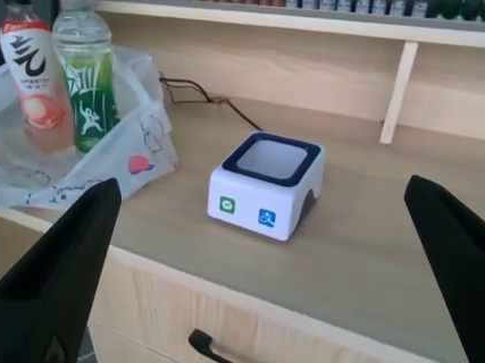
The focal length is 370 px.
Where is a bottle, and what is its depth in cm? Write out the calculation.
Location: (82, 33)
Edges: (65, 78), (112, 70)
Apparent size = √((112 - 65)² + (78 - 70)²) = 48 px
Physical size ≈ 5.7 cm
Distance = focal length × physical size / apparent size = 370 × 5.7 / 48 = 43.9 cm
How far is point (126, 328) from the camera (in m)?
0.447
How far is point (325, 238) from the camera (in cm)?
39.0
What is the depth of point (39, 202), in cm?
39.9
